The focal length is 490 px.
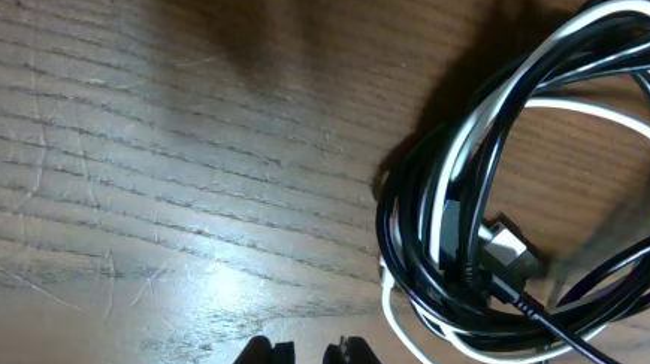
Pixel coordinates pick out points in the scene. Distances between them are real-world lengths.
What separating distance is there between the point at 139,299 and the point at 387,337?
91 mm

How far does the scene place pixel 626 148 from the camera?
17.0 centimetres

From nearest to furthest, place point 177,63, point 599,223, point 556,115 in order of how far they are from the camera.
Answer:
point 177,63 → point 556,115 → point 599,223

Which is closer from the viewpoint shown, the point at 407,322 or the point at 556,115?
the point at 556,115

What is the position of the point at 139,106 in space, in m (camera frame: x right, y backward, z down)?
(-0.051, -0.131, -0.021)

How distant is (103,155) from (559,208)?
0.499ft

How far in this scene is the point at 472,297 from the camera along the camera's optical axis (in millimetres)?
156

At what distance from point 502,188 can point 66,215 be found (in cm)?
13.9

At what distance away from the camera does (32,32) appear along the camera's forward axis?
11.9cm

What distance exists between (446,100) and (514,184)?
0.136ft

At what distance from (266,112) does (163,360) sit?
9.6 centimetres

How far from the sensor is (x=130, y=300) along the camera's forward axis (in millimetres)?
155

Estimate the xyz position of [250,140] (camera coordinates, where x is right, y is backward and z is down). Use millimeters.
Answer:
(-22, -142, -12)

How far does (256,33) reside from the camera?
0.426ft

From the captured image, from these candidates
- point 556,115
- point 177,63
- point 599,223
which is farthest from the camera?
point 599,223

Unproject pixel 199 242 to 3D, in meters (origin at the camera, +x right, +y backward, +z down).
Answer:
(-0.040, -0.152, 0.019)

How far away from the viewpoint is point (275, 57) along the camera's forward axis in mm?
134

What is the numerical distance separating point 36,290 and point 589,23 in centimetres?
17.4

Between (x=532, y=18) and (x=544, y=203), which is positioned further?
(x=544, y=203)

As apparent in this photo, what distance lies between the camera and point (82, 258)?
0.146 m

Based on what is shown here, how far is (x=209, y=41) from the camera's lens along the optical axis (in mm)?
128

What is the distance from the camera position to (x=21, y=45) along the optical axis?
11.9 cm

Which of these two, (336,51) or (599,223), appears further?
(599,223)
